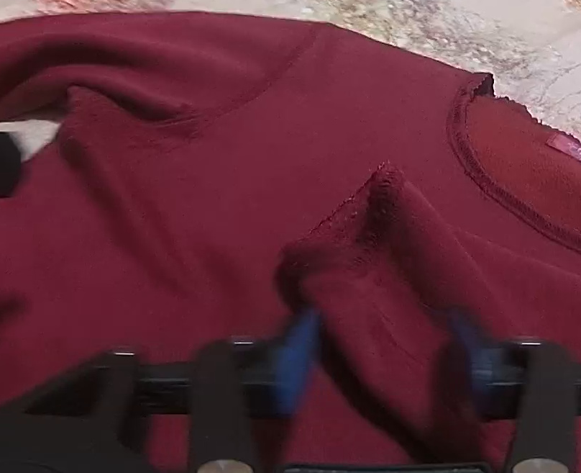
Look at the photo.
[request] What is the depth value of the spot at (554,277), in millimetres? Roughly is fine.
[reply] approx. 189 millimetres
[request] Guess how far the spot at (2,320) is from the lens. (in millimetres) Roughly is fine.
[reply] approx. 169 millimetres
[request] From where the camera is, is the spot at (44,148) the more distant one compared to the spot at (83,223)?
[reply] yes
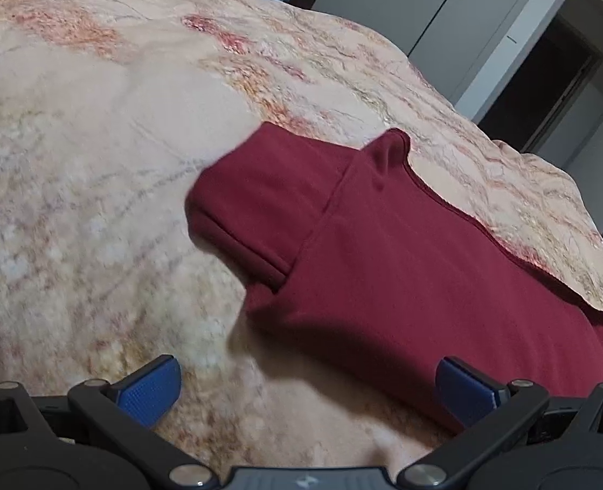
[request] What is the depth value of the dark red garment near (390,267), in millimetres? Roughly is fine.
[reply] approx. 212 millimetres
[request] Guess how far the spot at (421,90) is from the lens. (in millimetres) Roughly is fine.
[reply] approx. 1380 millimetres
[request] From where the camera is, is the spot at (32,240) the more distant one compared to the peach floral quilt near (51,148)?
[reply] no
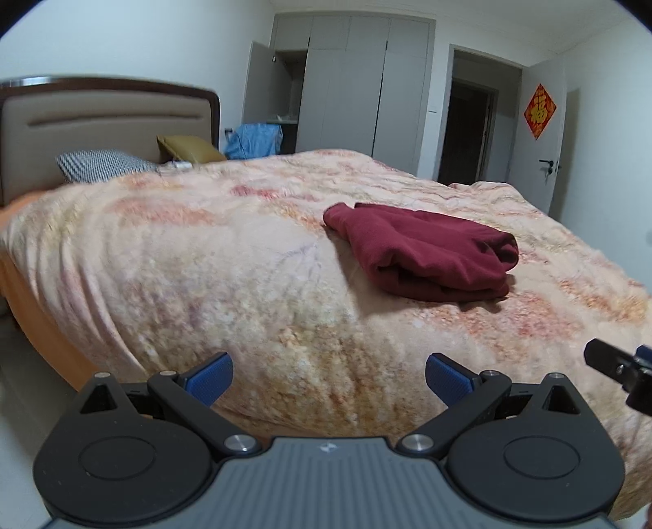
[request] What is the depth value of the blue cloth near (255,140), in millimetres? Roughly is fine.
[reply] approx. 2571 millimetres
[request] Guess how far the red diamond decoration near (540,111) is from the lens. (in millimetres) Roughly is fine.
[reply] approx. 1911 millimetres
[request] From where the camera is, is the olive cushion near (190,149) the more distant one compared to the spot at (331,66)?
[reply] no
